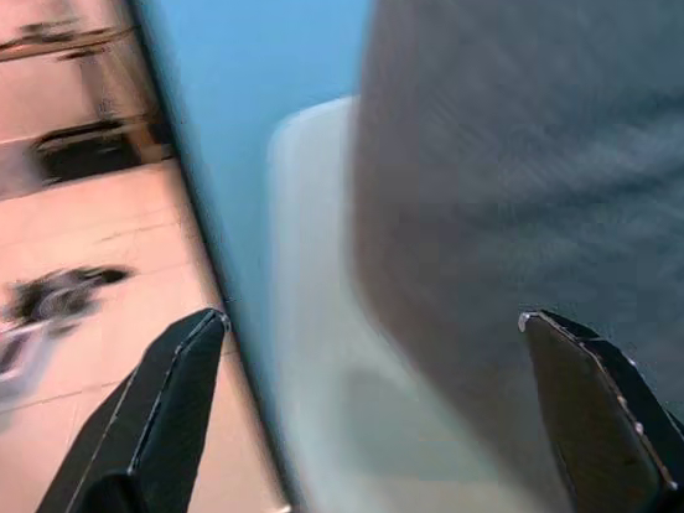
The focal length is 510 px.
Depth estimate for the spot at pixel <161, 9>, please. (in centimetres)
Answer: 45.8cm
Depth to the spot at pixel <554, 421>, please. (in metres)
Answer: 0.098m
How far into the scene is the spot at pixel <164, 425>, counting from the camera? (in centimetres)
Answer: 7.6cm
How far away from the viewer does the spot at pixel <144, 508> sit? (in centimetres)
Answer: 7.0cm
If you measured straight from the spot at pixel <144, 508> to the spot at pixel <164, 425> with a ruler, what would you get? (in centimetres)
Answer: 1.1cm
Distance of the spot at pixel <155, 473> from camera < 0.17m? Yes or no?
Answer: Yes
